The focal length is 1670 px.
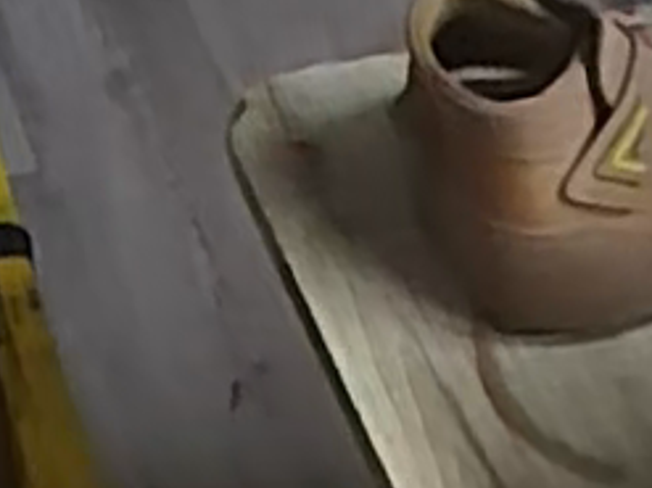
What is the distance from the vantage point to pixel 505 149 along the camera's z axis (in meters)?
0.630

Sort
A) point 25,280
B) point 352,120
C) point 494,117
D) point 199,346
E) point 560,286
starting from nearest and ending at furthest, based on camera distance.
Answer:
1. point 494,117
2. point 560,286
3. point 352,120
4. point 25,280
5. point 199,346

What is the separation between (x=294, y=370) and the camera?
148.3 cm

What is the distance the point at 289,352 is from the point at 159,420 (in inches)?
5.08

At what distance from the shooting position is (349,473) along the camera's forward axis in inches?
54.75

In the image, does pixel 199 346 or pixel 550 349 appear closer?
pixel 550 349

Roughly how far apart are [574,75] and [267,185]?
6.61 inches

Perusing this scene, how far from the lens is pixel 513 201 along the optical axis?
64.7 cm

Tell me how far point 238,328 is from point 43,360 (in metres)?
0.603

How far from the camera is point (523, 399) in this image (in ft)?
2.212

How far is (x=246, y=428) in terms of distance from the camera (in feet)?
4.816

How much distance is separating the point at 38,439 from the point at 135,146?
89.5cm

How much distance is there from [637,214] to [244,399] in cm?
84.5

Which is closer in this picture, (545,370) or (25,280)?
(545,370)

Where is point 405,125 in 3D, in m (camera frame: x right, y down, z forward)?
(0.034, -0.051, 0.716)

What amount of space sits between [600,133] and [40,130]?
1248 millimetres

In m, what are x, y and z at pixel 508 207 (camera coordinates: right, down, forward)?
(0.071, -0.014, 0.651)

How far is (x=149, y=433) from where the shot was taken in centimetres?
146.9

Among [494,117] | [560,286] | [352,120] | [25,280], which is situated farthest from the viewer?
[25,280]

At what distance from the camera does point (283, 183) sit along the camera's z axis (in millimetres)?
760

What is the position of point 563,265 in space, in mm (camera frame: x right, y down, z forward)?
(95, 8, 676)

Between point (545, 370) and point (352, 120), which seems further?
point (352, 120)

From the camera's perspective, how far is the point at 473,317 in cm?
70.3
